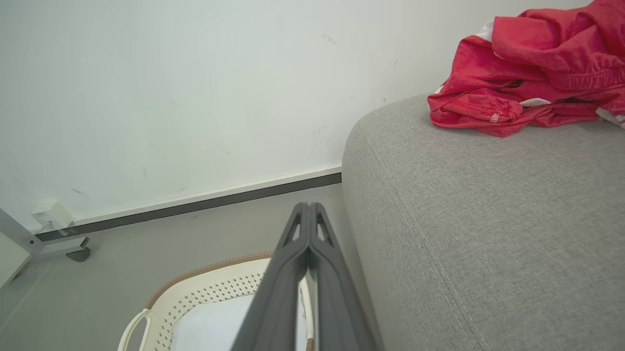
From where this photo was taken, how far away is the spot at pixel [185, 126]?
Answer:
around 680 mm
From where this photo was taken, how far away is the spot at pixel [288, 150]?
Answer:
around 754 mm
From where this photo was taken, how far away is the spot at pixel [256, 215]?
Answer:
around 800 mm
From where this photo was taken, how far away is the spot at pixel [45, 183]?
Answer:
around 752 mm
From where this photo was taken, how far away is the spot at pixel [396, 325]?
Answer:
around 239 mm
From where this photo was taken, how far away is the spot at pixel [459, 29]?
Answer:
around 571 mm
